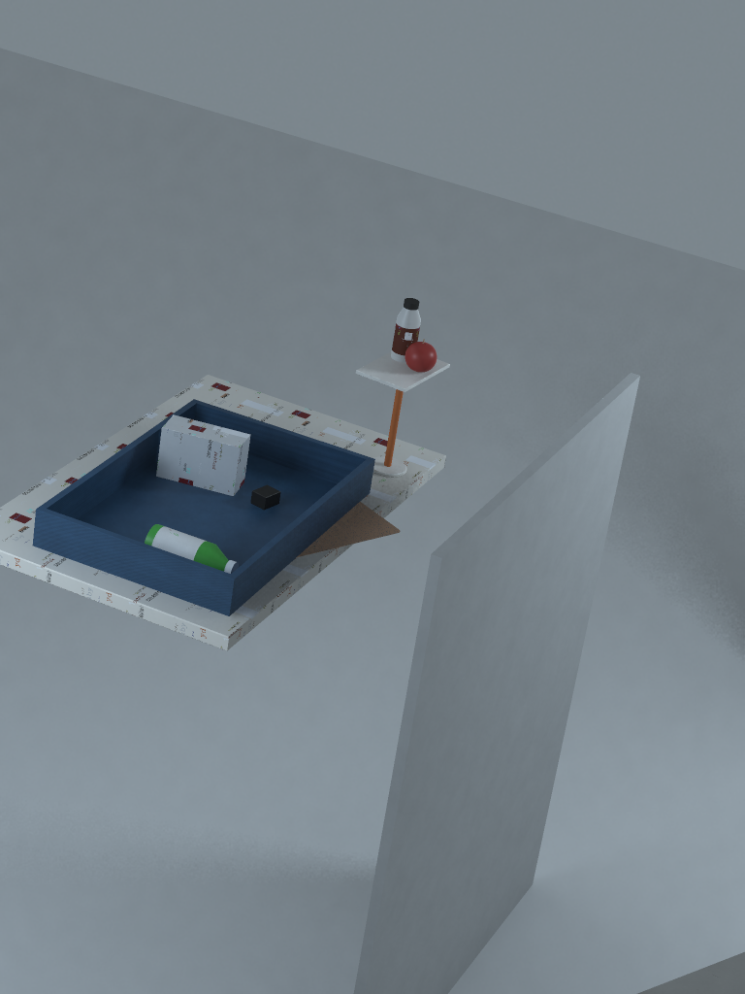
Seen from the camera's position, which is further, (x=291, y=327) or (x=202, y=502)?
(x=291, y=327)

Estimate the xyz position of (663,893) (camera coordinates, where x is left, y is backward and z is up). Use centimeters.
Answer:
(-63.2, -530.6, -86.2)

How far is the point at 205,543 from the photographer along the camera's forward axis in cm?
434.0

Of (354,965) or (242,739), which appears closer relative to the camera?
(354,965)

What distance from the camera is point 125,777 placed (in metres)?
5.406

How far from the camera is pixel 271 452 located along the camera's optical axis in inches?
189.20

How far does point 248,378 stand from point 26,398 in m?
0.718

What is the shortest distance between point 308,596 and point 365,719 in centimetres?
57.6

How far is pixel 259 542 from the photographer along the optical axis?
14.798ft

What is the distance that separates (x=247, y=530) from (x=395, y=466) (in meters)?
0.441

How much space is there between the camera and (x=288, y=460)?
479.5 centimetres

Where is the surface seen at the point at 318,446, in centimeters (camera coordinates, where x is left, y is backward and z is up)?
(10.5, -475.4, 9.9)

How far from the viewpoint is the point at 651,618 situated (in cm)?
640.4

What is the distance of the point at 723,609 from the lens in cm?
651.0

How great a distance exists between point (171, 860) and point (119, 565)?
1060 millimetres

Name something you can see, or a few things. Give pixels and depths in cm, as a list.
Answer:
- box (203, 455): 463.9 cm

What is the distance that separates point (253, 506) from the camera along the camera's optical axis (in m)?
4.635

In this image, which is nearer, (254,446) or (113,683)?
(254,446)
